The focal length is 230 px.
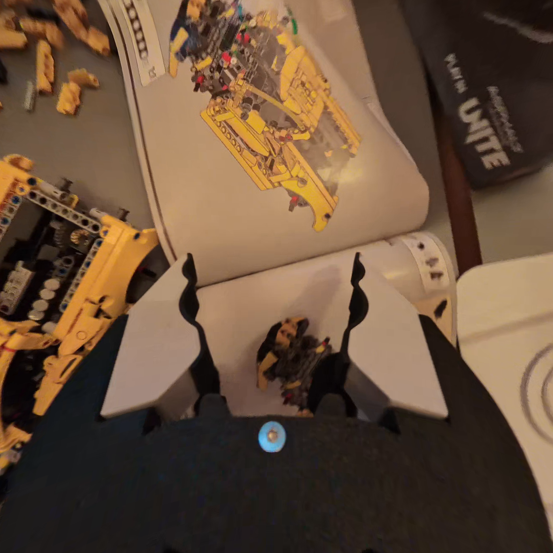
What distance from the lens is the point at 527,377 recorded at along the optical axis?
0.189 meters

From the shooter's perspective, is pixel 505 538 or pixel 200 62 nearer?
pixel 505 538

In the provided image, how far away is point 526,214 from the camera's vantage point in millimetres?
196

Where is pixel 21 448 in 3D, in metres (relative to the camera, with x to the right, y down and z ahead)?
(-0.189, 0.127, 0.172)

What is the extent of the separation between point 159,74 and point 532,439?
415 millimetres

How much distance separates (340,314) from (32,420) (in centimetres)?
22.2

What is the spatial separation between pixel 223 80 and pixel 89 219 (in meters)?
0.141

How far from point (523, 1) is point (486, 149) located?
75mm

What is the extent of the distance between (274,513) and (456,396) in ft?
0.172

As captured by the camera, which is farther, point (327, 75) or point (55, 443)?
point (327, 75)

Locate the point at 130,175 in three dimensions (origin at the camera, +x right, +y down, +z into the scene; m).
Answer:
(-0.126, -0.087, 0.200)

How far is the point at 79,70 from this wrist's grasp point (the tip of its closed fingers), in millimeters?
226

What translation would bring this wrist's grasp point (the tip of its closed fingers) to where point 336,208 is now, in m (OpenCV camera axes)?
(0.044, -0.034, 0.015)

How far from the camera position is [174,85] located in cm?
17.7

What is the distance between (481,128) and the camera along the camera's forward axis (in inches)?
6.76

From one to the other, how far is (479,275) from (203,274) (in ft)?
0.735

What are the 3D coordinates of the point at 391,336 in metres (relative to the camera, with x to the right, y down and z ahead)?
(0.038, 0.020, 0.078)

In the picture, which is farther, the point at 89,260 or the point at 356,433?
the point at 89,260

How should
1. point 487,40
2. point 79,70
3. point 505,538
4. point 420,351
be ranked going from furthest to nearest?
1. point 79,70
2. point 487,40
3. point 420,351
4. point 505,538

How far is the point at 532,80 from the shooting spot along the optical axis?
0.137m

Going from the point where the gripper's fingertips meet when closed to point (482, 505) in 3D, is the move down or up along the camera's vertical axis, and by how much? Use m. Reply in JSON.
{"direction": "down", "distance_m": 0.058}

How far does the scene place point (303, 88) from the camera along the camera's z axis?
178mm

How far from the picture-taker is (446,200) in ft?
0.649

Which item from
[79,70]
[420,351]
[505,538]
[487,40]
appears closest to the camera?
[505,538]

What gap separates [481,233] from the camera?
19.7cm

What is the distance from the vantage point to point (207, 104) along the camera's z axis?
178mm

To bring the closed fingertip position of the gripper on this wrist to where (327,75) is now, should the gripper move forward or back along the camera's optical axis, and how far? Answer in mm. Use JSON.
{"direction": "forward", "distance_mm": 22}
